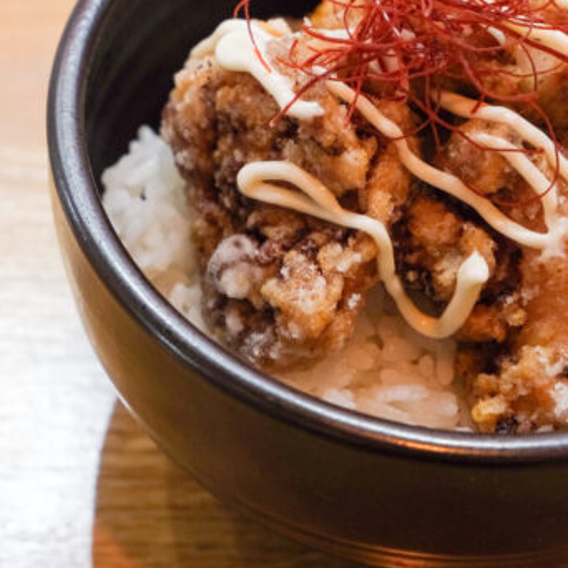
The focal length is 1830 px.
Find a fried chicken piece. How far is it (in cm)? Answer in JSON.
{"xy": [266, 244], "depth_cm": 29.9}
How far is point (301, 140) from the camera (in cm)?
29.9
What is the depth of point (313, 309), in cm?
29.0
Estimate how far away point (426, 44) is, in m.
0.305
